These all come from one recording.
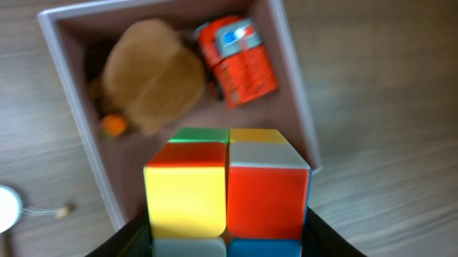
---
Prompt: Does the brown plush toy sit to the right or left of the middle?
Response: left

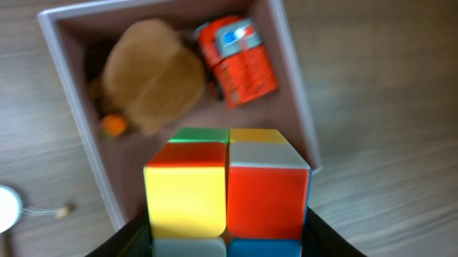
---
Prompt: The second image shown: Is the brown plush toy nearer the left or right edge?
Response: left

